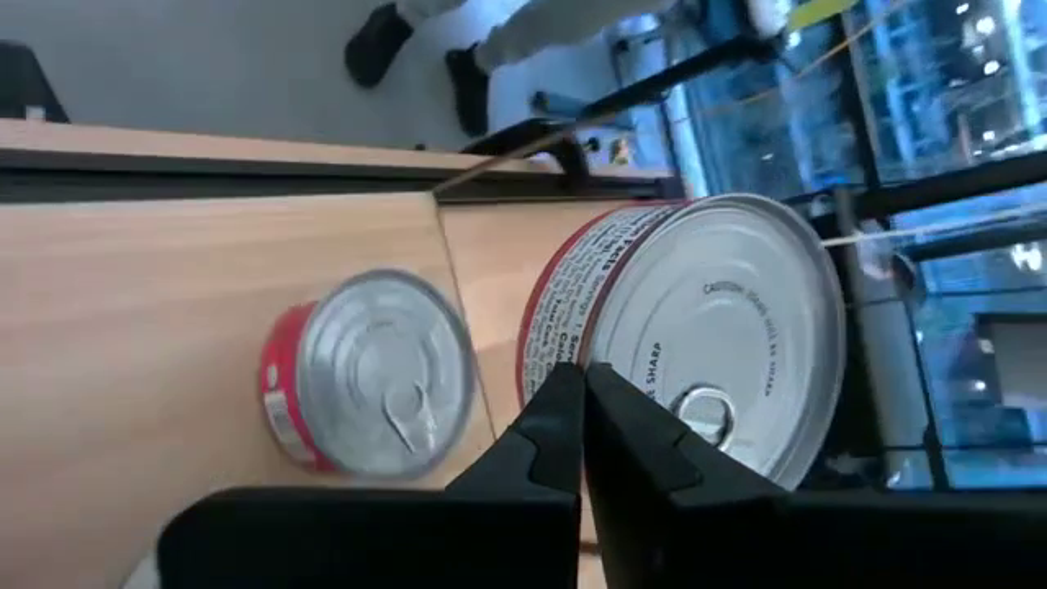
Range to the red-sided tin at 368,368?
20.5cm

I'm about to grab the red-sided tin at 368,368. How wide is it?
8.9cm

